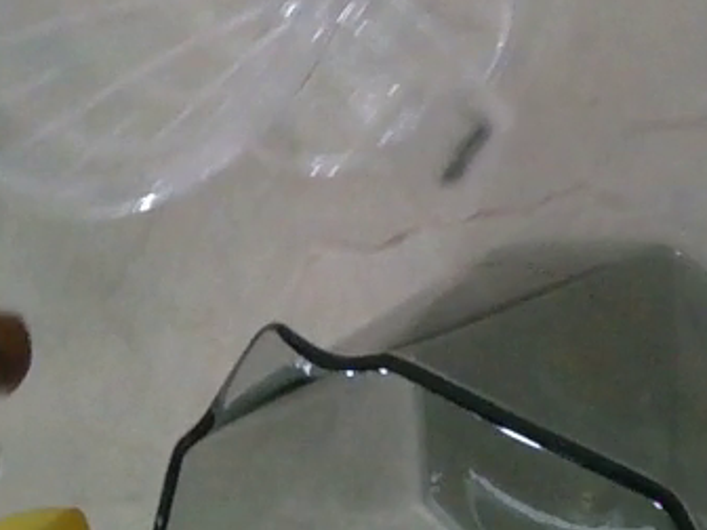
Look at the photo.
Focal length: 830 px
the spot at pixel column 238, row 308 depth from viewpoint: 21.9cm
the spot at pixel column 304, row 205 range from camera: 20.5cm
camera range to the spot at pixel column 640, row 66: 16.1cm
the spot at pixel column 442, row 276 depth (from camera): 18.9cm
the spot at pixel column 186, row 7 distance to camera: 21.4cm
